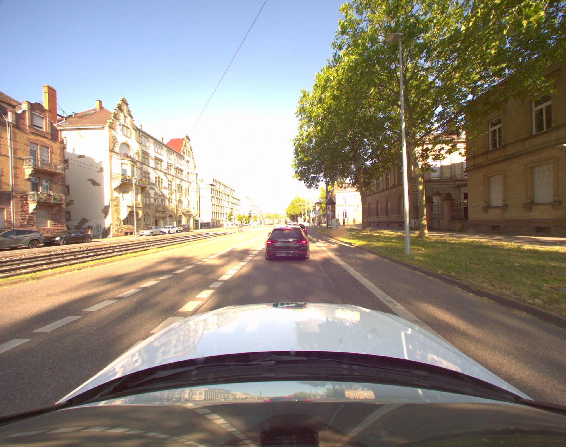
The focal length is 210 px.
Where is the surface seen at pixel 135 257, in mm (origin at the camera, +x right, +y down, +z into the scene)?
(-6822, 1555, 9511)

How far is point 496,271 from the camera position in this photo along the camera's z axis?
516 centimetres

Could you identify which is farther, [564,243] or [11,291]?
[564,243]

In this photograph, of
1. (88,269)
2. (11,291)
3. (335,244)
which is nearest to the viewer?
(11,291)

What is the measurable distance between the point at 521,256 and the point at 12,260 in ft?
70.5

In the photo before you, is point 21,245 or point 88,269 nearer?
point 88,269

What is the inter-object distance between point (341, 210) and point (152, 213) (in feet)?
165

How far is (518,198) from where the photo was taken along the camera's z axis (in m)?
12.8

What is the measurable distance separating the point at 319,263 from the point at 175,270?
5.01 m

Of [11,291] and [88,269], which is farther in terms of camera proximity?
[88,269]

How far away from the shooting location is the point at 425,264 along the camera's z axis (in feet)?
21.7

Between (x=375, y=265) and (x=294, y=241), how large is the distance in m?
3.04

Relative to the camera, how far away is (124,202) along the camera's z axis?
107 feet

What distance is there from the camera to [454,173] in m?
23.6

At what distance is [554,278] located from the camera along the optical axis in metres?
4.45

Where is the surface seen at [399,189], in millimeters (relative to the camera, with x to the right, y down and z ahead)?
(14185, -4002, 26675)

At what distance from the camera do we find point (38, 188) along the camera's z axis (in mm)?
22315

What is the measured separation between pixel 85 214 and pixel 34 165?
326 inches

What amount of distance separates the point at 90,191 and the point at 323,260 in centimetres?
3775

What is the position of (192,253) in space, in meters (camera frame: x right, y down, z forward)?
(-4.76, 1.58, 10.70)

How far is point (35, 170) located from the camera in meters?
21.3

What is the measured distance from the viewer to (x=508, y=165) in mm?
13344

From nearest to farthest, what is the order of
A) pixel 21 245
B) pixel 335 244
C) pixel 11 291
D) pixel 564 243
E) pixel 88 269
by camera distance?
pixel 11 291, pixel 88 269, pixel 564 243, pixel 335 244, pixel 21 245
